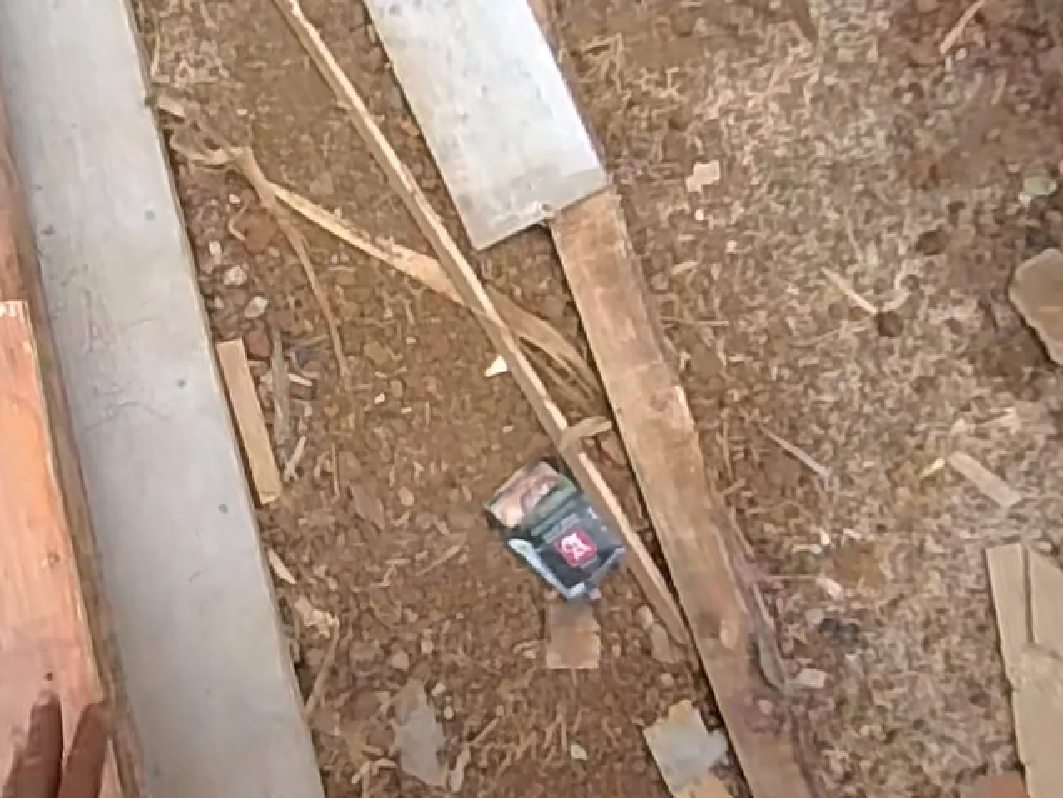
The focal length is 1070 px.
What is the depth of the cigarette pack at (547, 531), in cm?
88.6
